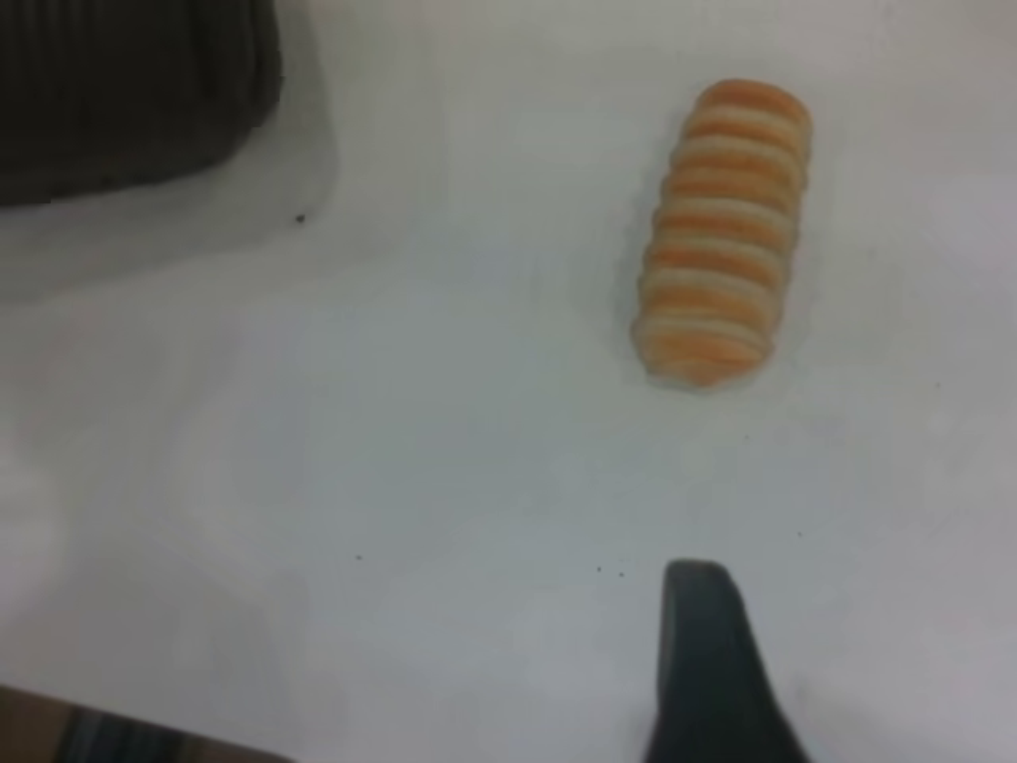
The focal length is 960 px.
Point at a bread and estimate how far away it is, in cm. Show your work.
Location: (725, 221)
Edge pixels: (692, 383), (756, 83)
Span in the image = √((756 − 692)² + (383 − 83)²) = 307 px
True span ≈ 14.0 cm
Distance = focal length × true span ÷ span in the image = 960 × 14.0 ÷ 307 = 43.8 cm
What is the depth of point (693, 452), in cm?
42.6
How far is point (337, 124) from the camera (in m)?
0.495
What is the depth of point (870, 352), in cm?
43.3
